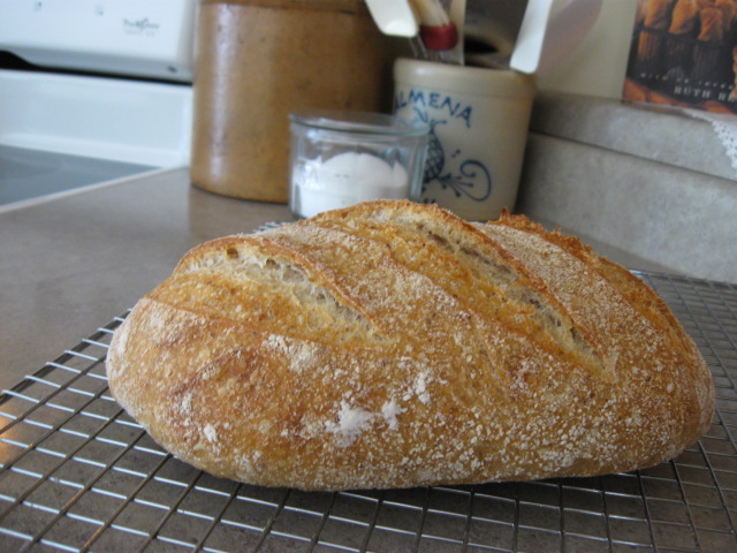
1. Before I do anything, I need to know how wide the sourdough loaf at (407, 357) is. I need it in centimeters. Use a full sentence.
Measured across, the sourdough loaf at (407, 357) comes to 15.1 centimeters.
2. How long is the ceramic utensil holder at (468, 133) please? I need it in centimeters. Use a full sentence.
The real-world length of the ceramic utensil holder at (468, 133) comes to approximately 13.5 centimeters.
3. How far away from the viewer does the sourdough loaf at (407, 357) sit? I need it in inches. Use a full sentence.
The estimated depth of the sourdough loaf at (407, 357) from the camera is 21.7 inches.
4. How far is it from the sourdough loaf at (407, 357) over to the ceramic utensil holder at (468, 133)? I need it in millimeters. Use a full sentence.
The real-world distance between the sourdough loaf at (407, 357) and the ceramic utensil holder at (468, 133) is approximately 369 millimeters.
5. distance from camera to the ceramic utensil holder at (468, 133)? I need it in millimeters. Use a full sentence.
Along the camera's viewing axis, the ceramic utensil holder at (468, 133) is 876 millimeters out.
